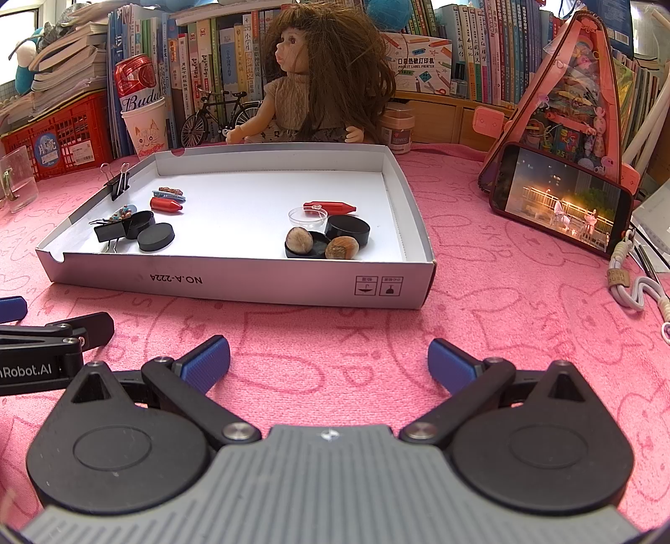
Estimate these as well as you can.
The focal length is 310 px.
the surface at [581, 278]-the surface at [359, 179] closer to camera: surface at [581, 278]
the surface at [488, 76] observed depth (meters): 0.405
nearer to lens (the surface at [201, 65] / the surface at [532, 224]): surface at [532, 224]
distance between the surface at [201, 65] and the surface at [103, 337] (meters): 0.485
